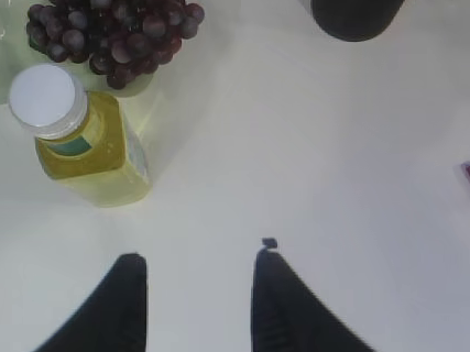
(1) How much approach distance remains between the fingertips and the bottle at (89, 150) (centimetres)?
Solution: Approx. 22.6 cm
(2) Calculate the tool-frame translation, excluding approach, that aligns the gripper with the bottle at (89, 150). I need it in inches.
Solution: 2.7 in left, 2.0 in down
